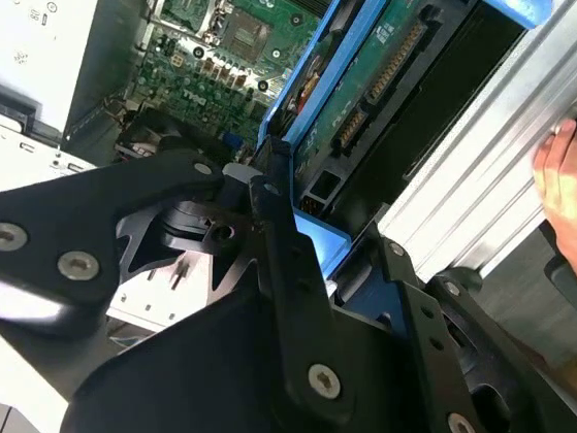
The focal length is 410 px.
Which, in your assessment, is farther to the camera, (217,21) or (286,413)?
(217,21)

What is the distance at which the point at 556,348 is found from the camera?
199.3cm

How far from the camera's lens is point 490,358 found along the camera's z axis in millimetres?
101

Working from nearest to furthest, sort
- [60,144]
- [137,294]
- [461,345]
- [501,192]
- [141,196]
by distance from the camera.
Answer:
[141,196]
[461,345]
[60,144]
[501,192]
[137,294]

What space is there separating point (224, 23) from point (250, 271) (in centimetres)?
37.2

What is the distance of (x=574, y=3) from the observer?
0.403m

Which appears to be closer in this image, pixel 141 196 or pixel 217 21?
pixel 141 196

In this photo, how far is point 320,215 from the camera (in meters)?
0.133

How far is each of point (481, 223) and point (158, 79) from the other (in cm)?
44.4

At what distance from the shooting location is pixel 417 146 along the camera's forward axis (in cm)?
12.0

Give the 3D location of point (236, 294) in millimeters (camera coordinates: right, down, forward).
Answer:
(-10, 16, 83)

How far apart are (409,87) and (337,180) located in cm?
3.5

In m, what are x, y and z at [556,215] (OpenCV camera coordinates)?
(0.327, -0.001, 0.497)

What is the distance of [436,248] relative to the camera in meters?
0.577

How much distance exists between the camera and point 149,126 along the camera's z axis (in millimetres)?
373

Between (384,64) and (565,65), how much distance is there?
1.444 feet

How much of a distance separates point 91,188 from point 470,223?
548 mm

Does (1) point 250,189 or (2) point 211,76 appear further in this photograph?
(2) point 211,76

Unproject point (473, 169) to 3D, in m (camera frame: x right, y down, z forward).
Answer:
(0.230, -0.059, 0.508)

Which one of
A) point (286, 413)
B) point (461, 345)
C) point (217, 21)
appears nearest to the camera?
point (286, 413)

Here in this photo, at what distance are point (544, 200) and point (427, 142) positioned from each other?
0.468m

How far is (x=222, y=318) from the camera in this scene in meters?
0.076

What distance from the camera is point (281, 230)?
97 millimetres
